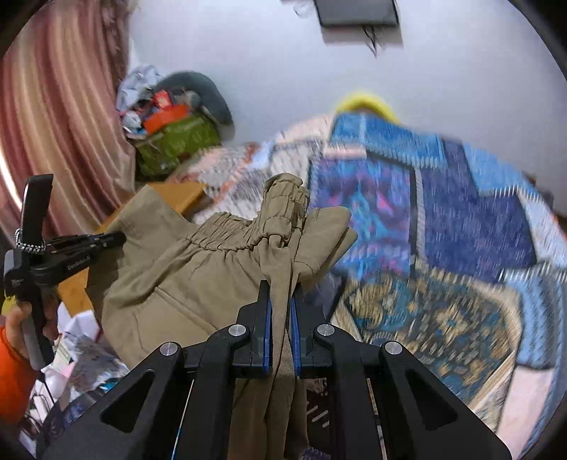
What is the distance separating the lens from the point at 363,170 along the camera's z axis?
1.202 feet

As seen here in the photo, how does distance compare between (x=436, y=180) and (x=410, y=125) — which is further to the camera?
(x=410, y=125)

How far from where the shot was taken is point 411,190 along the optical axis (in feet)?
1.089

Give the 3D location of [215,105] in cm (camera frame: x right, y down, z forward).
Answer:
(-41.8, -85.8, 122.9)

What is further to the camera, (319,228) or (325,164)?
(325,164)

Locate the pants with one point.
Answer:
(184, 269)

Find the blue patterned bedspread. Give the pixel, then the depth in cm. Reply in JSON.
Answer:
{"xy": [460, 230], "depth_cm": 25.0}

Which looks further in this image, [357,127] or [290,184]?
[357,127]

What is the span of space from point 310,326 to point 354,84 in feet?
4.220

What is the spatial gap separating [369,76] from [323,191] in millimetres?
999

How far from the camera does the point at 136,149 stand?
1224mm

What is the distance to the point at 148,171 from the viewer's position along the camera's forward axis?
4.383 ft

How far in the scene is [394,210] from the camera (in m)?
0.319

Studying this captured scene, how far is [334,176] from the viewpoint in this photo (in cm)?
39.0

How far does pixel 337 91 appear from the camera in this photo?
101.1 centimetres

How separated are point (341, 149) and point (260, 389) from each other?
42.8cm

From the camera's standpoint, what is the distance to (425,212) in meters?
0.298

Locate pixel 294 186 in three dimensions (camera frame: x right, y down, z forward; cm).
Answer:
(1.2, -3.6, 15.9)

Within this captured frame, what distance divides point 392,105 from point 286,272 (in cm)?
126.8
